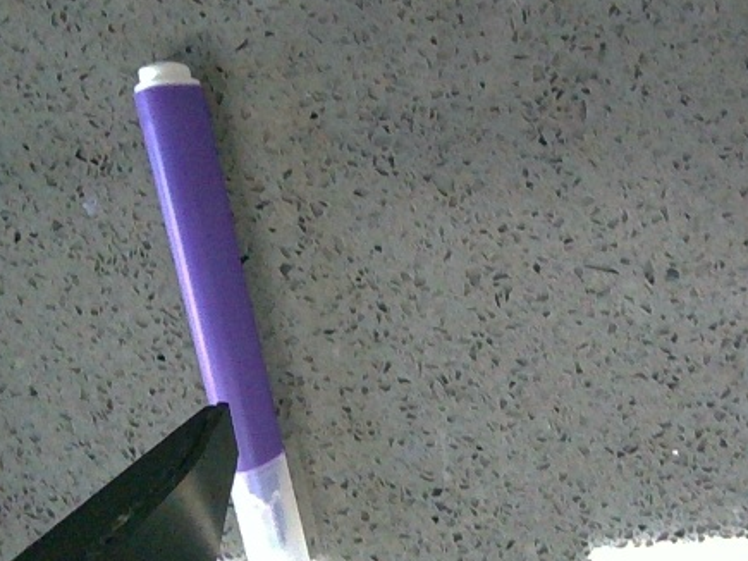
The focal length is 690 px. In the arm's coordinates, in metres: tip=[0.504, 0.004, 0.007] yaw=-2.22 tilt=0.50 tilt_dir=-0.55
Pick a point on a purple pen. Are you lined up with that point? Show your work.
Purple pen: at (210, 295)
Spot straight below the gripper: (483, 361)
Gap right in the image ≈ -0.066 m
Gap up in the image ≈ 0.015 m
Image right, in the arm's axes = (cos(yaw), sin(yaw)) = (cos(-2.22), sin(-2.22)) = (-0.605, -0.797)
Image up, in the arm's axes = (-sin(yaw), cos(yaw)) = (0.797, -0.605)
Move = gap right · image right + gap up · image up = -0.066 · (-0.605, -0.797) + 0.015 · (0.797, -0.605) = (0.052, 0.044) m
New position = tip + move = (0.504, 0.004) + (0.052, 0.044) = (0.556, 0.048) m
Distance to move = √(0.052² + 0.044²) = 0.068 m
Lined up (within 0.02 m)? 0.068 ≥ 0.02, so no
